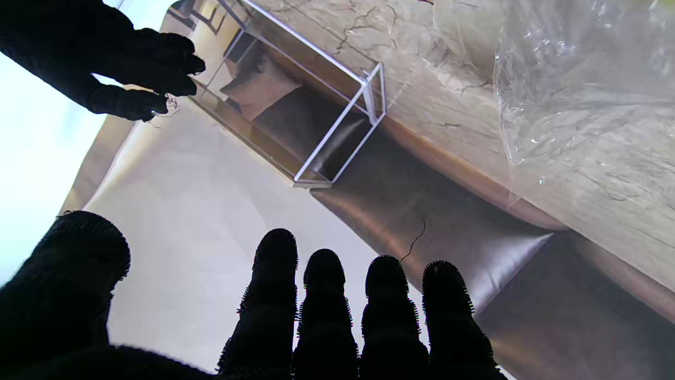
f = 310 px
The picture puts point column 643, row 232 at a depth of 11 inches.
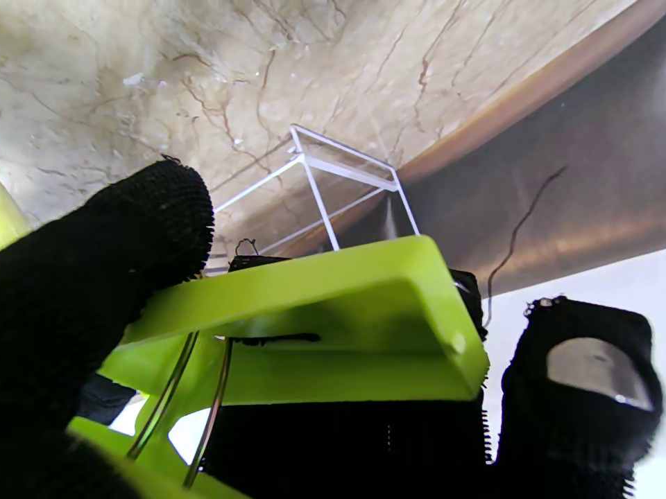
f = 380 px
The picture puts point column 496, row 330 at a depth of 18 inches.
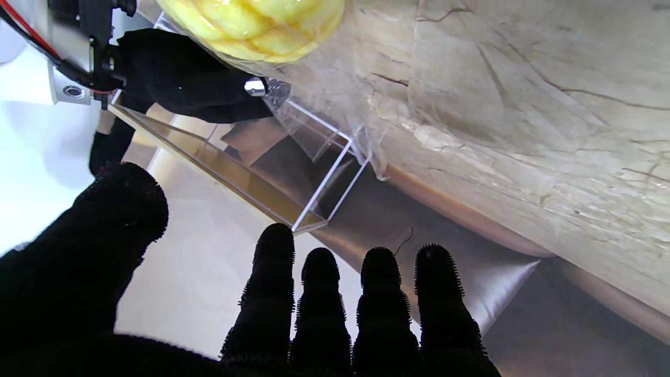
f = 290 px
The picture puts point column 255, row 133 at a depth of 32 inches.
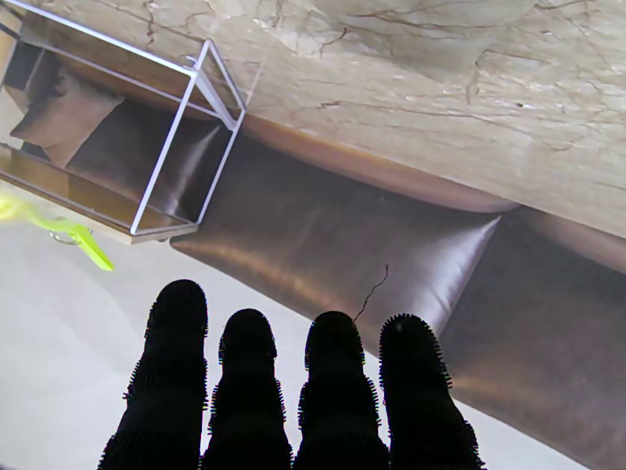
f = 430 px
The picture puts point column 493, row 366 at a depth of 18 inches.
